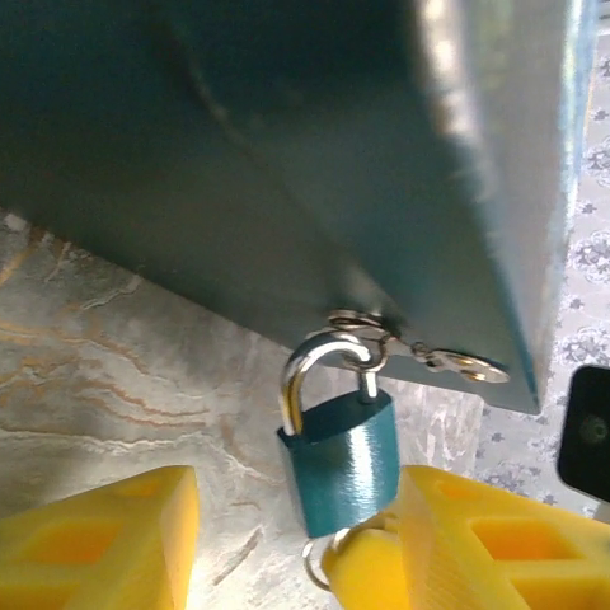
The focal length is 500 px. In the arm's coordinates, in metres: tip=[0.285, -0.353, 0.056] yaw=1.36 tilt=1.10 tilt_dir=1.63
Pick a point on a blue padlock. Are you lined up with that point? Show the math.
Blue padlock: pixel (341, 458)
Spot straight below the gripper: (141, 445)
Error right in the picture ≈ 0.009 m
Error up in the picture ≈ 0.004 m
Picture right, in the arm's axes = (cos(yaw), sin(yaw)) = (cos(1.36), sin(1.36)) = (0.209, 0.978)
Picture up, in the arm's axes = (-sin(yaw), cos(yaw)) = (-0.978, 0.209)
Move = error right × picture right + error up × picture up = 0.009 × (0.209, 0.978) + 0.004 × (-0.978, 0.209) = (-0.002, 0.010) m
New position = tip + move = (0.285, -0.353) + (-0.002, 0.010) = (0.283, -0.343) m
Distance to move = √((-0.002)² + 0.010²) = 0.010 m
Lined up (within 0.02 m)? 0.010 < 0.02, so yes
